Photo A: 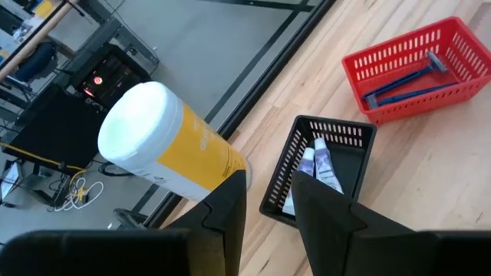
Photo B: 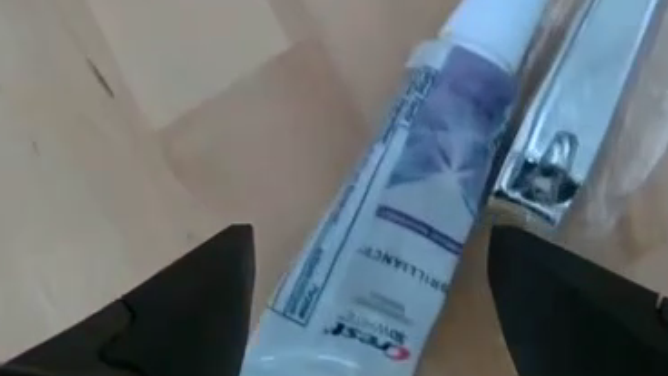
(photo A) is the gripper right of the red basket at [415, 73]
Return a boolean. false
